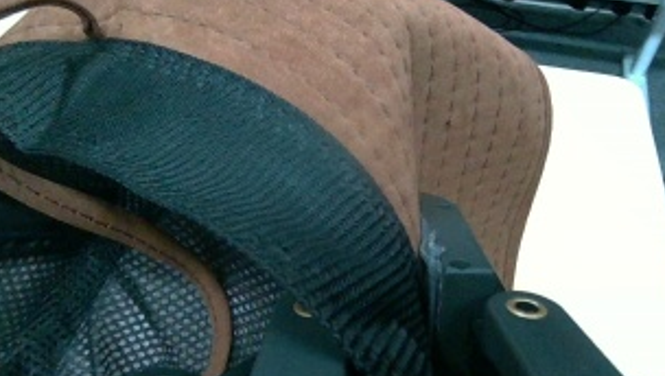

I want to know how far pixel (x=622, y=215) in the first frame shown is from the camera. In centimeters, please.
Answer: approximately 32 cm
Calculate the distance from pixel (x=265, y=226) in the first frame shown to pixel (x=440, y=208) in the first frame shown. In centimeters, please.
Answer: approximately 5 cm
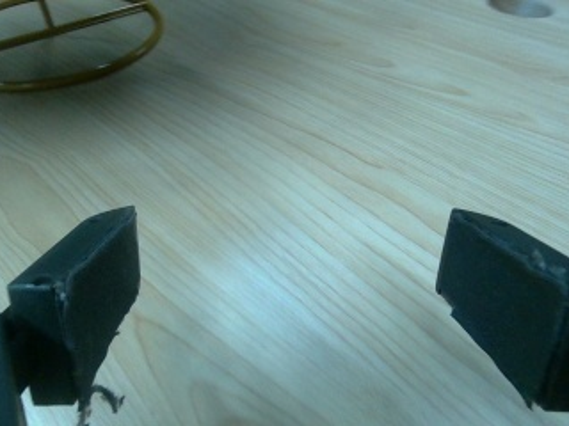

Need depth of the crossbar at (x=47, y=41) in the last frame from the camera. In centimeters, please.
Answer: approximately 27 cm
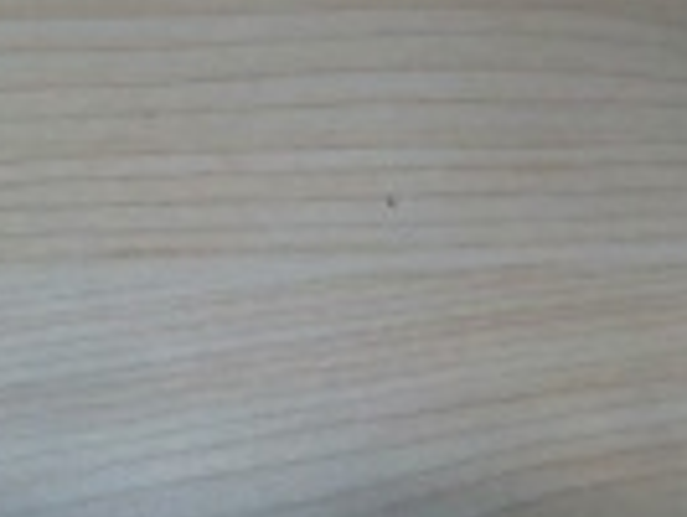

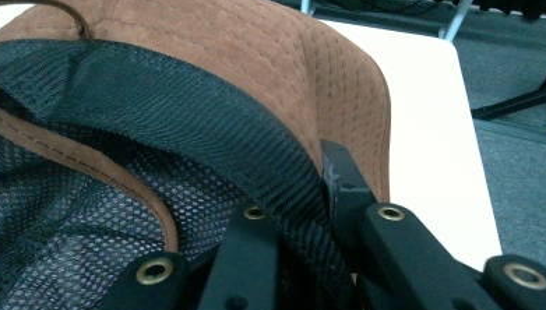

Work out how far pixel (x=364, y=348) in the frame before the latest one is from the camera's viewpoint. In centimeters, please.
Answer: approximately 16 cm
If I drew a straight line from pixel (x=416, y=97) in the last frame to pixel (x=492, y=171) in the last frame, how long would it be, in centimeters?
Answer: approximately 92 cm
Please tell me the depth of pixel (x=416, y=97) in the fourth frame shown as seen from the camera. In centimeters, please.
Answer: approximately 34 cm
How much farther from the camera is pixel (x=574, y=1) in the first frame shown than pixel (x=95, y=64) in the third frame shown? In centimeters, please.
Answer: 170 cm
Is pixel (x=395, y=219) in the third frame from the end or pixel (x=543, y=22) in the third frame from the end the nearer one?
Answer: pixel (x=395, y=219) in the third frame from the end
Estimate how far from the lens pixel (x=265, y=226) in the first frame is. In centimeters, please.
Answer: approximately 7 cm
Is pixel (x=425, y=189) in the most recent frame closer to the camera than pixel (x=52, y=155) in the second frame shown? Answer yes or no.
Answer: no
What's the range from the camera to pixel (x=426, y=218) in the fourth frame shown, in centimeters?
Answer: approximately 24 cm
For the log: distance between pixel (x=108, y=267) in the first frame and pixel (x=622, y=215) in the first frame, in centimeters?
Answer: approximately 33 cm
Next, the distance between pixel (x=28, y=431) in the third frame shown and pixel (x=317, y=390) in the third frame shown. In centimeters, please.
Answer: approximately 4 cm
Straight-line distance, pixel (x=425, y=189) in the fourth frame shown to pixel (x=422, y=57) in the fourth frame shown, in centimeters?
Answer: approximately 21 cm
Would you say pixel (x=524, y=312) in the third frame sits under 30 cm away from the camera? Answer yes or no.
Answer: yes
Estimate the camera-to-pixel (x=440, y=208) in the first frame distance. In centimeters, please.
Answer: approximately 11 cm
